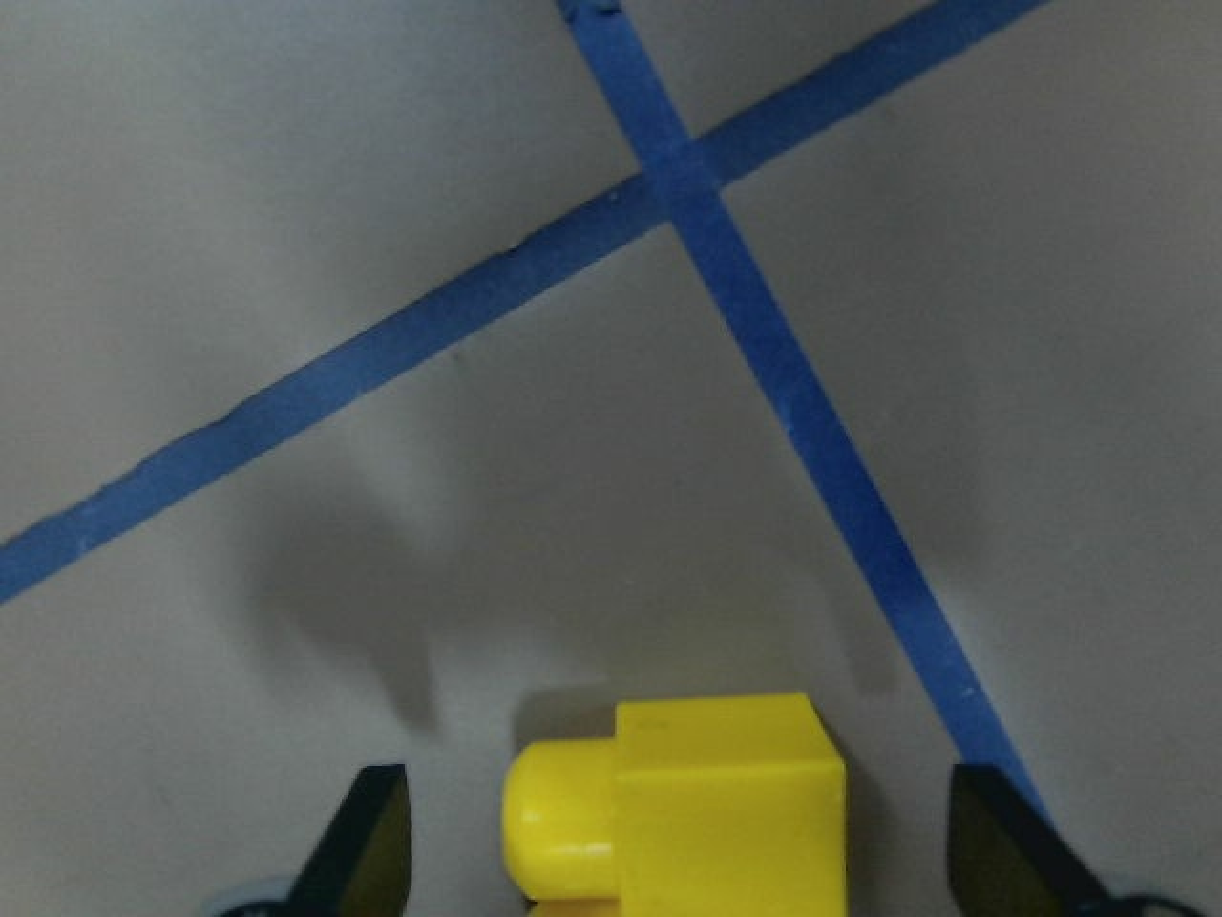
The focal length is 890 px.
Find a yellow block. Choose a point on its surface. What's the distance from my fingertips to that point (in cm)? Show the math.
Where the fingertips would meet: at (684, 779), depth ≈ 16.0 cm
Yellow block: at (707, 812), depth ≈ 14.6 cm
Forward = object depth - fingertip depth = 14.6 - 16.0 = -1.4 cm
Right of the fingertips ≈ 0.3 cm
Down from the fingertips ≈ 0.0 cm
Distance = √(forward² + right² + down²) = √((-1.4)² + 0.3² + 0.0²) = 1.4 cm
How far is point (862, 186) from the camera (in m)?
0.16
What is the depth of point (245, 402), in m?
0.17
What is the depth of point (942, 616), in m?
0.17
